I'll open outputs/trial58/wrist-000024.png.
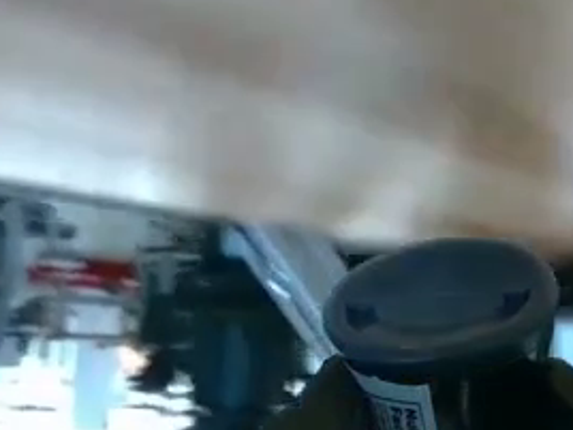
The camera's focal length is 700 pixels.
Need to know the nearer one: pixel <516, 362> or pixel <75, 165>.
Pixel <516, 362>

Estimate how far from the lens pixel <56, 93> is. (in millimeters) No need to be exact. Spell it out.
One hundred eighteen millimetres

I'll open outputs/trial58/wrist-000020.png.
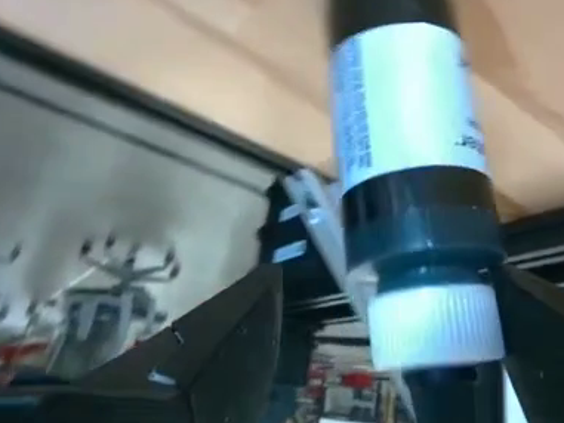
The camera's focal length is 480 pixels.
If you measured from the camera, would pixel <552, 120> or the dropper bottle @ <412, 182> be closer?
The dropper bottle @ <412, 182>

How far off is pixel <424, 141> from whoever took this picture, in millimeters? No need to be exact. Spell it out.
One hundred four millimetres

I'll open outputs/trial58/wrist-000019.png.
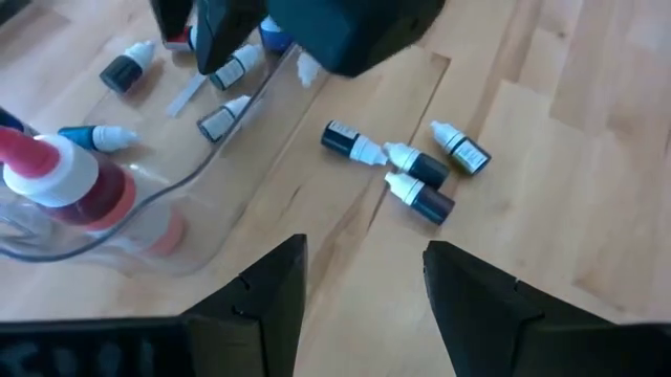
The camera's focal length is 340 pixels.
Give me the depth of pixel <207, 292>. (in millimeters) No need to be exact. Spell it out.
Two hundred nine millimetres

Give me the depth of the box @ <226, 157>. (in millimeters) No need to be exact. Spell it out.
Two hundred forty-five millimetres

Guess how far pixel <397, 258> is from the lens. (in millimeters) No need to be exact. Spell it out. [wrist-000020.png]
Ninety-nine millimetres

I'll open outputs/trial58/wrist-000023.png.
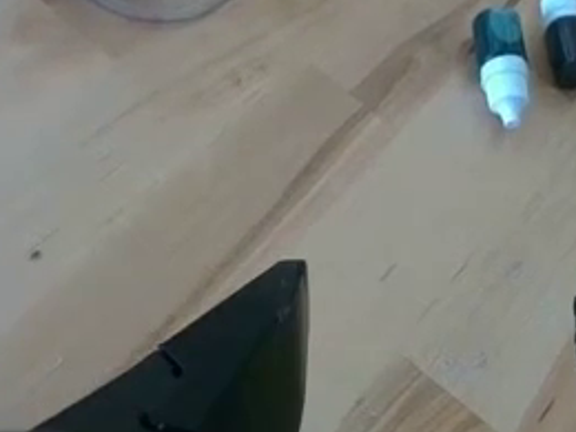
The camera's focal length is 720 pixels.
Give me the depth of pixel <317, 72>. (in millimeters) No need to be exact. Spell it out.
Two hundred fifty-eight millimetres

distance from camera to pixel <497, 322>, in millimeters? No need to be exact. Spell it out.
Two hundred twenty-six millimetres

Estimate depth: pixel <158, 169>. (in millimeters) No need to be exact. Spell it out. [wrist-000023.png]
Two hundred thirty-three millimetres

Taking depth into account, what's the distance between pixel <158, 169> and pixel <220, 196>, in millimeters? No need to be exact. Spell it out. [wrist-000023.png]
Twenty-one millimetres

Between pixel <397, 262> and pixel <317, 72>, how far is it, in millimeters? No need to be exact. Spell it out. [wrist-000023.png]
Seventy-seven millimetres

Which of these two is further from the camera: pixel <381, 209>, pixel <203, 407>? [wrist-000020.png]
Pixel <381, 209>

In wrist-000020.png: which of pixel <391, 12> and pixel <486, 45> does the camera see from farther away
Pixel <486, 45>

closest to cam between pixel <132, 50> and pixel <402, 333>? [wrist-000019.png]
Pixel <402, 333>

